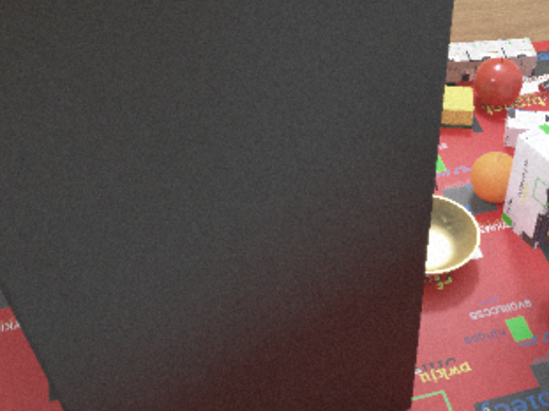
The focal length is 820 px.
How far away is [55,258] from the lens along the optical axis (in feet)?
1.743

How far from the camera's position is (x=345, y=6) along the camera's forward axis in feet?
1.656

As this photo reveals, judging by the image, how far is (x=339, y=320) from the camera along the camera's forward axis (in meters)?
0.713

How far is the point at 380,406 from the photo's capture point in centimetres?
85.2

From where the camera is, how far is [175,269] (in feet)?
1.912

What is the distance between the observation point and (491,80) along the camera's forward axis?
47.96 inches

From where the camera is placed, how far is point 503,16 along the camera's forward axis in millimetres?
1665
